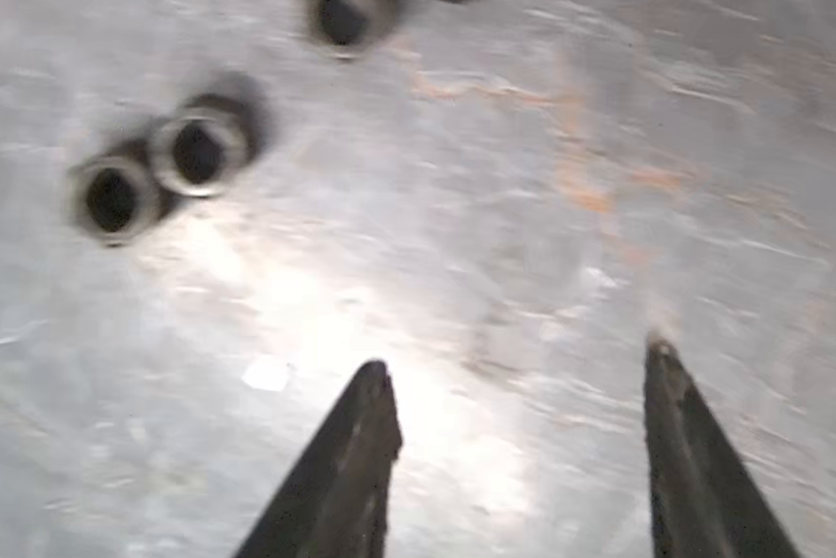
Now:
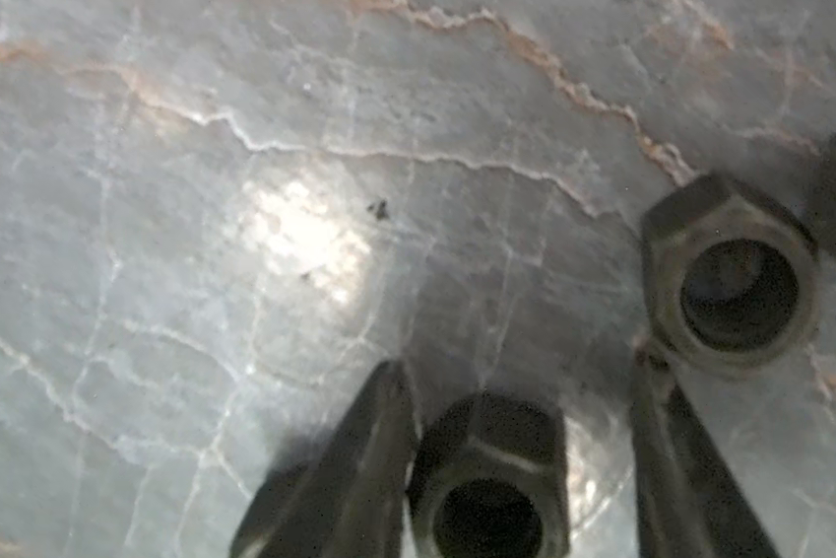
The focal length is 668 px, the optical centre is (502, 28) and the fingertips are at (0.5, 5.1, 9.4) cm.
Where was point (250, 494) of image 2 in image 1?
[85, 176]
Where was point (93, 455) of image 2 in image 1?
out of view
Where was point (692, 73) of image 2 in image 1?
out of view
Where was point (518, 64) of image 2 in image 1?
out of view
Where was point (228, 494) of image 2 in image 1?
[69, 176]
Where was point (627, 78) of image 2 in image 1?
out of view
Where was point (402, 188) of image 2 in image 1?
out of view
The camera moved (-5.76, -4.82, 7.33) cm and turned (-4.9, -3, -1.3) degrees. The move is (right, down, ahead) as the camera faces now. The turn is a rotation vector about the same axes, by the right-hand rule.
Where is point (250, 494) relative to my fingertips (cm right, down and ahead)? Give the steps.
In image 1: (85, 176)
Lens distortion: small
With the camera's turn undone = (85, 176) rotated by (4.9, 3, 1.3) degrees = (135, 105)
Disparity in y = 105 - 494 = -389 px
Pixels from centre = 105 - 28 = 77 px
Depth = (focal length * move down - pixels from centre * move ahead) / disparity = (668 * (-4.82) - 77 * 7.33) / (-389) = (-3219.76 - 564.41) / (-389) = -3784.17 / (-389) = 9.7 cm
Right of the camera: about -3.7 cm
Down from the camera: about 6.4 cm
From the fingertips = (right, down, depth) - fingertips = (-3.7, 6.4, 9.7) - (0.5, 5.1, 9.4) = (-4.2, 1.3, 0.3) cm
Would the fingertips close on that exact spot? maybe
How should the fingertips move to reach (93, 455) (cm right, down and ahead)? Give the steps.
In image 1: out of view, so can't triangulate
Estimated depth: about 10.2 cm
Right of the camera: about -6.3 cm
Down from the camera: about 6.1 cm
From the fingertips = (right, down, depth) - fingertips = (-6.3, 6.1, 10.2) - (0.5, 5.1, 9.4) = (-6.8, 1.0, 0.8) cm
Would the fingertips close on that exact spot? no
